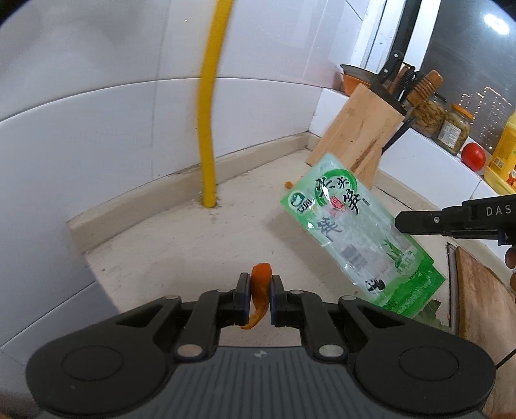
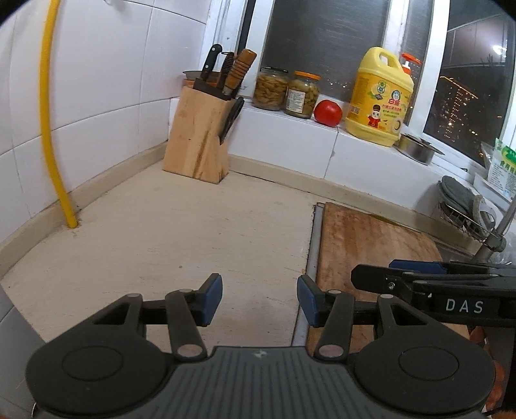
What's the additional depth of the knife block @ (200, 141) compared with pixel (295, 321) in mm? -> About 207mm.
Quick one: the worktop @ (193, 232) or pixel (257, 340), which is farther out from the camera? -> The worktop @ (193, 232).
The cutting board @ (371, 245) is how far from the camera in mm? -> About 406mm.
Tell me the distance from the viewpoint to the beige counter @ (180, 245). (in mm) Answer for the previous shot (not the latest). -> About 260mm.
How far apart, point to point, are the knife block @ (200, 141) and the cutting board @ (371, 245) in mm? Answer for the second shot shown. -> About 404mm.
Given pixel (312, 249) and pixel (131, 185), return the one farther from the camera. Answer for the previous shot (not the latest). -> Pixel (312, 249).
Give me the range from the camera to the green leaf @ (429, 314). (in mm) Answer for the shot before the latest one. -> About 231mm.
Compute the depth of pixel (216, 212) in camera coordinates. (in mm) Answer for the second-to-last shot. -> About 316mm.
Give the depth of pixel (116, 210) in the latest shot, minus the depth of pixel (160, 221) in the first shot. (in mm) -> 110mm.
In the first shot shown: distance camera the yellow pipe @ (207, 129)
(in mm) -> About 271mm.
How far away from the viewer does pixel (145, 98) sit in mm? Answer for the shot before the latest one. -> About 200mm.
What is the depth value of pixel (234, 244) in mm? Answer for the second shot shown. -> About 380mm.
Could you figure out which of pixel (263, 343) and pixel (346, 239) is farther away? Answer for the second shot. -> Pixel (346, 239).
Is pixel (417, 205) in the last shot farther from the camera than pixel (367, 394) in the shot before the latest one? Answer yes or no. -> Yes.
